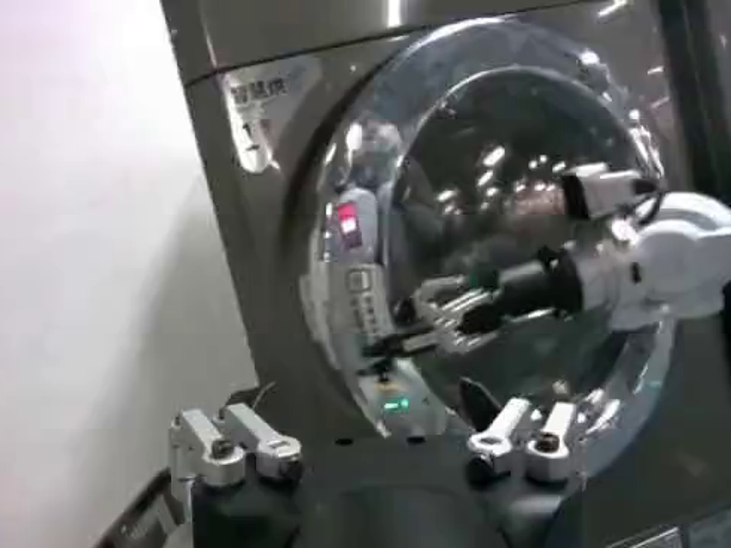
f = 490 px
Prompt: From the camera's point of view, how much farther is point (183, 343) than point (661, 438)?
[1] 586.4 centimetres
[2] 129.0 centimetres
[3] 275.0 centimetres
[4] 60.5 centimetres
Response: [4] 60.5 centimetres

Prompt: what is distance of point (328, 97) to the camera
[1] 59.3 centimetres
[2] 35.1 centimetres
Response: [1] 59.3 centimetres

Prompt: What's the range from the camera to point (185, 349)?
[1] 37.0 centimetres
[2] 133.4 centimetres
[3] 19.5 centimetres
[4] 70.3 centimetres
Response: [2] 133.4 centimetres

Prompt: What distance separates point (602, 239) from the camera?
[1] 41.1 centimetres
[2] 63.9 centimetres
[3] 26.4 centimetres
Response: [1] 41.1 centimetres

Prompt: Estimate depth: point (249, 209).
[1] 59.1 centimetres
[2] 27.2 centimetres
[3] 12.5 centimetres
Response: [1] 59.1 centimetres

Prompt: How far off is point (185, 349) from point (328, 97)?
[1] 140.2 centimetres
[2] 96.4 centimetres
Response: [2] 96.4 centimetres

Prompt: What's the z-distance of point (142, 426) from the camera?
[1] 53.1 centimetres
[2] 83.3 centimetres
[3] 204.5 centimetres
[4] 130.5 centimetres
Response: [4] 130.5 centimetres

